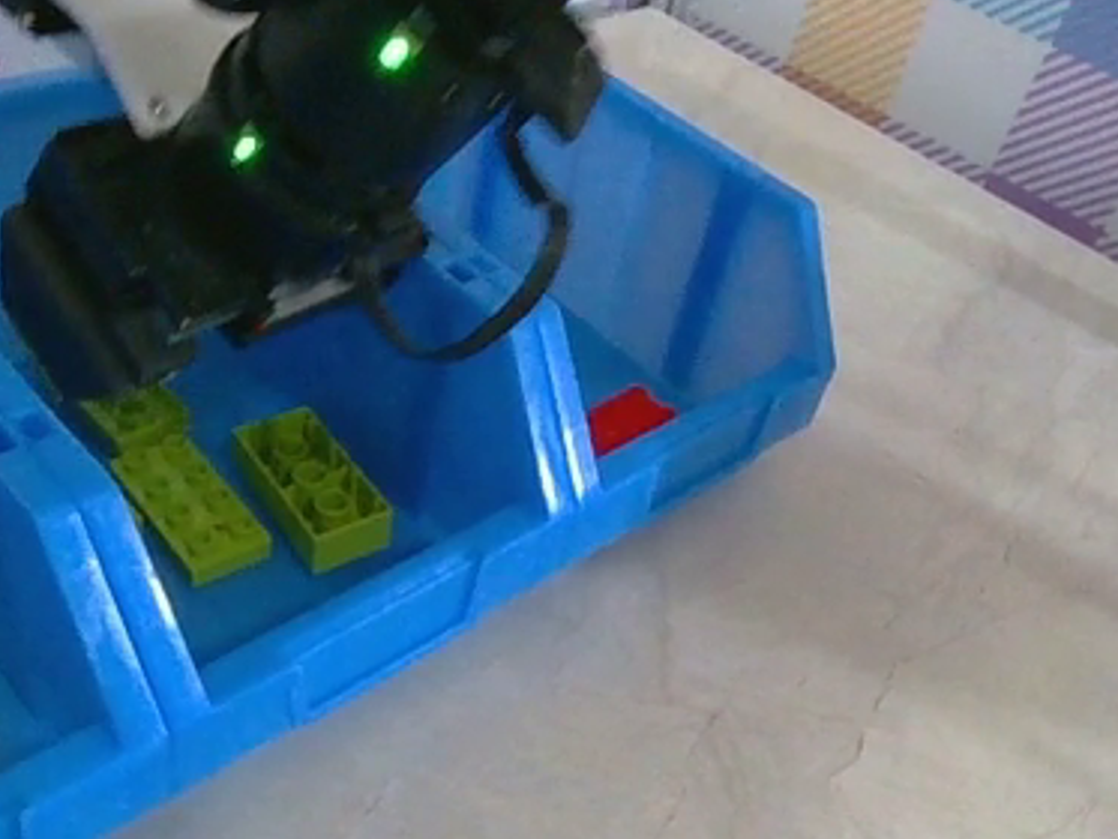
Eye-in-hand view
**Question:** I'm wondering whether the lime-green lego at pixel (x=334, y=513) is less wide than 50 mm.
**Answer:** yes

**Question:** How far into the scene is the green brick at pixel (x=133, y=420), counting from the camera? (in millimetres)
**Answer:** 446

